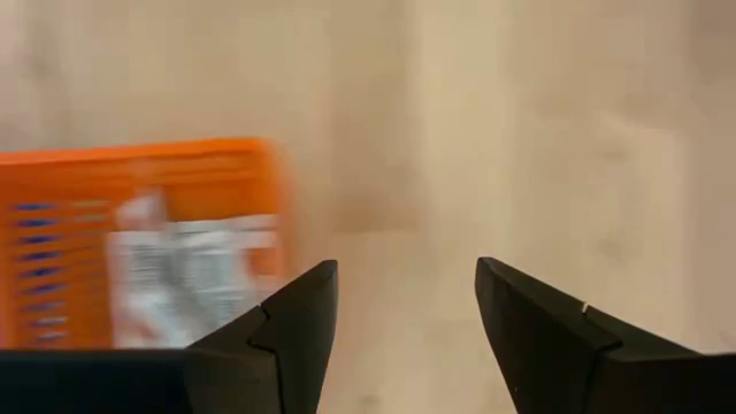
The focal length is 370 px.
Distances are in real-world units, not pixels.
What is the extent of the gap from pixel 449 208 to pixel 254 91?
11.7 centimetres

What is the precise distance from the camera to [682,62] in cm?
19.2

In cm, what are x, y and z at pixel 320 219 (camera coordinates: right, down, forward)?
(-2.6, 0.5, 19.4)

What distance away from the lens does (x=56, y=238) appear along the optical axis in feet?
0.54

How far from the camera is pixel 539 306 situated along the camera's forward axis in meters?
0.07

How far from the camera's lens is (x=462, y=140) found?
0.632 ft

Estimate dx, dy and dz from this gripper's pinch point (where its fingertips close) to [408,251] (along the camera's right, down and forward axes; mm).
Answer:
(10, 3, 86)

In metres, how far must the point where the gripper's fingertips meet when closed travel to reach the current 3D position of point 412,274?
0.09

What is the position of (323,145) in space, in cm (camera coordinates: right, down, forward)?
(-2.4, -3.3, 19.2)

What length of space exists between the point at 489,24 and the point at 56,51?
22.1cm

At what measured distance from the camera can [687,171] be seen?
19.5cm

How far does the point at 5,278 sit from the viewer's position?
0.467 feet

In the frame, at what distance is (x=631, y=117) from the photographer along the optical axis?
0.633ft

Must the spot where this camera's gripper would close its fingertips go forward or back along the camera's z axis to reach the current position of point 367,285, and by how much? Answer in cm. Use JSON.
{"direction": "forward", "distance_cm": 8.7}

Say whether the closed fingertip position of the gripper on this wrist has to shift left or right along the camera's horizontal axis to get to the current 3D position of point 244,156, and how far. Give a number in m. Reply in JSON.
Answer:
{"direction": "left", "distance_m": 0.060}

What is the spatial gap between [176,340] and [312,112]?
0.425ft

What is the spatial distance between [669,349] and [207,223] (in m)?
0.18

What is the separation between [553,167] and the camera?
7.63 inches

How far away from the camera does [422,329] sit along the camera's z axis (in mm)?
197

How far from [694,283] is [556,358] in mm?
191

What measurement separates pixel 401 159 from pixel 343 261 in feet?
0.20

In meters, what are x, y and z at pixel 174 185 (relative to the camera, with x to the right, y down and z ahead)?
(-0.098, -0.012, 0.186)
